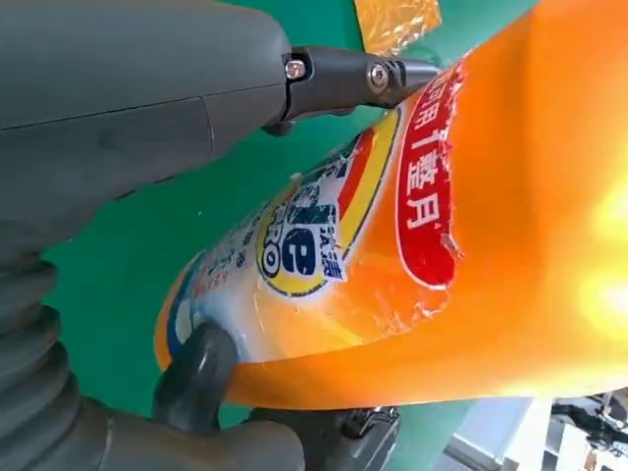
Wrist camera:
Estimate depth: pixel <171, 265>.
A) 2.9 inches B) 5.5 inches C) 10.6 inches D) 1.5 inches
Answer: C
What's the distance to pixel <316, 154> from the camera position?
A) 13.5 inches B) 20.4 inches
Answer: A
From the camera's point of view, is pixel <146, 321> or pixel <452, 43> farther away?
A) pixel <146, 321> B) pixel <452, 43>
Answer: B
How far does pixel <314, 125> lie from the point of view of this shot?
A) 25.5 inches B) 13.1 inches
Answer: B
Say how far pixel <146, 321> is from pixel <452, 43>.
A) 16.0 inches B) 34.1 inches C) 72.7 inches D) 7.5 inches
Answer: A
